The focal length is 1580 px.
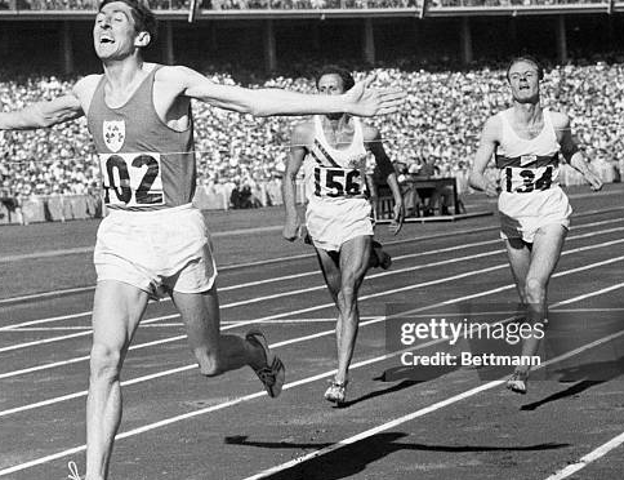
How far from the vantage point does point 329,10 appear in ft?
189

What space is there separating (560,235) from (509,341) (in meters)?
2.49

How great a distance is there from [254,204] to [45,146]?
6363 millimetres

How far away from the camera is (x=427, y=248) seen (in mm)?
24810

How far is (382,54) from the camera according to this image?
60.4 m

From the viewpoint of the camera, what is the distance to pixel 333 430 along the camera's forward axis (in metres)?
8.87

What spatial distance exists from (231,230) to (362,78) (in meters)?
24.4

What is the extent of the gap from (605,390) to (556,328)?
353 cm

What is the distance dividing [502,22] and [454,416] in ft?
182

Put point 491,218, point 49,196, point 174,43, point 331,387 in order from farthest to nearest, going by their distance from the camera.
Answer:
point 174,43 > point 49,196 > point 491,218 > point 331,387

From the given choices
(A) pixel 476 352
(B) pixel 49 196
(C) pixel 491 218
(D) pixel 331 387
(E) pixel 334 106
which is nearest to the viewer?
(E) pixel 334 106

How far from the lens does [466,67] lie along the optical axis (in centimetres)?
5974

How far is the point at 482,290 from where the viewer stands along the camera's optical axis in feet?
57.2

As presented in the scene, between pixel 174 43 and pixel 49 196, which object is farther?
pixel 174 43

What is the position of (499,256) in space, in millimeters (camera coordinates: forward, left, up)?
(22402, -2663, -229)

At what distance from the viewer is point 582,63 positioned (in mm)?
60705

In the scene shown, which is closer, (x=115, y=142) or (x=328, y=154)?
(x=115, y=142)

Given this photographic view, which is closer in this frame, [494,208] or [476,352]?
[476,352]

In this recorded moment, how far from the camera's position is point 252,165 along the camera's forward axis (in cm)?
4747

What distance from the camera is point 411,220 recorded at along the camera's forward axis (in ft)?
110

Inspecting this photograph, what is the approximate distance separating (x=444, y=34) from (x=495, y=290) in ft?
147

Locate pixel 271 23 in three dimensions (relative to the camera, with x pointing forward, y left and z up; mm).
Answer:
(57756, 1486, 7901)

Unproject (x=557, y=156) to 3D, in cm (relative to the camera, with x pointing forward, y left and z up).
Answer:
(1056, -164, 56)
